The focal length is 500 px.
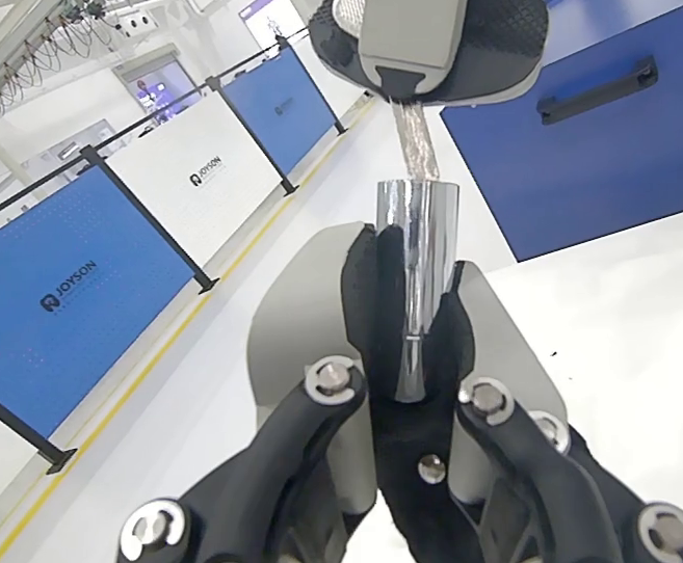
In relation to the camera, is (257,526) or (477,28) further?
(477,28)

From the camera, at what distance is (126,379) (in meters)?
3.177

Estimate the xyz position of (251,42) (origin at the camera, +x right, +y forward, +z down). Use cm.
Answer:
(-107.0, 602.1, -283.9)

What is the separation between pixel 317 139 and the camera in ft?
17.178

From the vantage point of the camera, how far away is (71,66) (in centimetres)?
537.7

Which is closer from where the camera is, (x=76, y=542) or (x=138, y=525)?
(x=138, y=525)

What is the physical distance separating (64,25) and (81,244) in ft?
11.153

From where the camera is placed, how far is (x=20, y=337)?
2779 mm

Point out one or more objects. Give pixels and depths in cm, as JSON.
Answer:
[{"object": "lock", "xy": [417, 241], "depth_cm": 11.2}, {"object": "key", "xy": [413, 149], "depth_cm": 12.3}]

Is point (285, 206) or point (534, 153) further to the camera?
point (285, 206)

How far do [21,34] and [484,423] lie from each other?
6.458 metres

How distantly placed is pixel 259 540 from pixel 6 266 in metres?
3.236

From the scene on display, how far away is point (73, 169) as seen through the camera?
3.313 metres

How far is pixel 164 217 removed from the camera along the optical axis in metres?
3.679

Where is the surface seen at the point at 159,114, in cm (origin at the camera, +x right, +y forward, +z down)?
(-136.2, 392.8, -125.7)

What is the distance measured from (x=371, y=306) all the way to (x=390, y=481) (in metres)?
0.040

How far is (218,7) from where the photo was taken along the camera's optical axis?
6.047 m

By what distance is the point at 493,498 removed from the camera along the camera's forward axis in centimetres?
8.1
